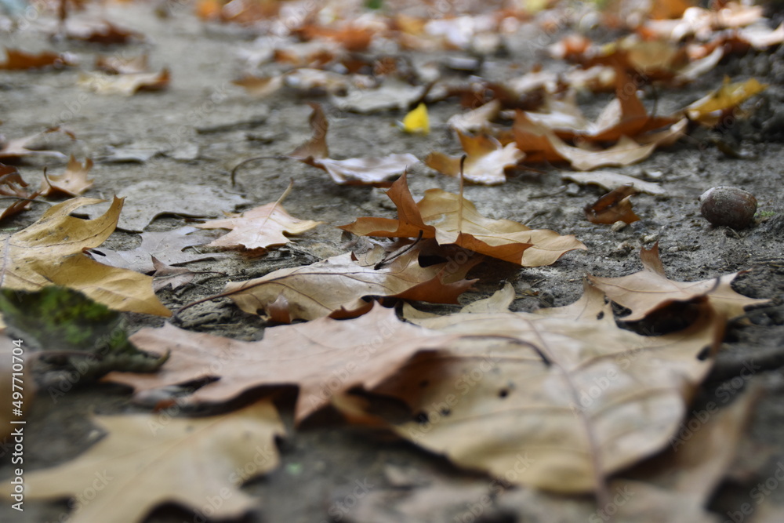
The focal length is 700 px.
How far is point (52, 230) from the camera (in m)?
0.322
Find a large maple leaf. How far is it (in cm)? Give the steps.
Location: (552, 395)
Edges: (367, 411), (696, 386)
Span in pixels = √((696 - 367)² + (411 - 386)²) = 330 px
Physical span ≈ 10.4 cm
Distance = focal length × physical span / span in pixels = 700 × 10.4 / 330 = 22.1 cm
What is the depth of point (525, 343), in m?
0.235
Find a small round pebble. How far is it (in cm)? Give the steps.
Location: (728, 207)
Edges: (699, 201), (756, 212)
Span in pixels = √((756 - 699)² + (212 - 201)²) = 58 px
Physical span ≈ 2.8 cm
Distance = focal length × physical span / span in pixels = 700 × 2.8 / 58 = 33.8 cm
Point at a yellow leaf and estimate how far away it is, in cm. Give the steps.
Location: (724, 99)
Edges: (689, 117), (766, 84)
Span in pixels = √((766 - 689)² + (117 - 84)²) = 84 px
Physical span ≈ 5.8 cm
Distance = focal length × physical span / span in pixels = 700 × 5.8 / 84 = 48.3 cm
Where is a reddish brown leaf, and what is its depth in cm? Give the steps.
Location: (284, 358)
Edges: (106, 377), (449, 337)
Span in pixels = √((449 - 106)² + (377 - 337)²) = 345 px
Physical span ≈ 12.2 cm
Distance = focal length × physical span / span in pixels = 700 × 12.2 / 345 = 24.8 cm
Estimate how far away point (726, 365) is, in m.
0.242
